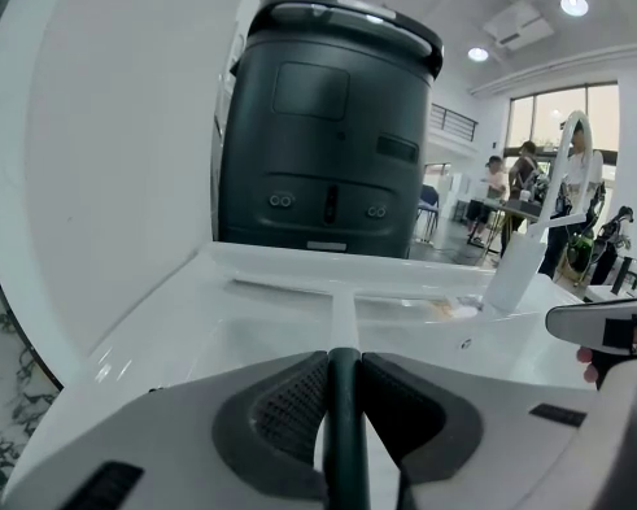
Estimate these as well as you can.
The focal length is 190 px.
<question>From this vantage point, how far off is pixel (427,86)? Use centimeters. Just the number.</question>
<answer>36.9</answer>
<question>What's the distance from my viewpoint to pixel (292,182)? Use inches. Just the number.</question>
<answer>16.6</answer>
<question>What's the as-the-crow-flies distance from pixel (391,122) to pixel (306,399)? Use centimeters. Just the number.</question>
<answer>51.2</answer>
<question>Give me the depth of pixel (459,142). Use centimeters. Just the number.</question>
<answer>449.7</answer>
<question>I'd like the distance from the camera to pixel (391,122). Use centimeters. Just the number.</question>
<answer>38.4</answer>
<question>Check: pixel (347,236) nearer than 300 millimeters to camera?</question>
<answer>No</answer>
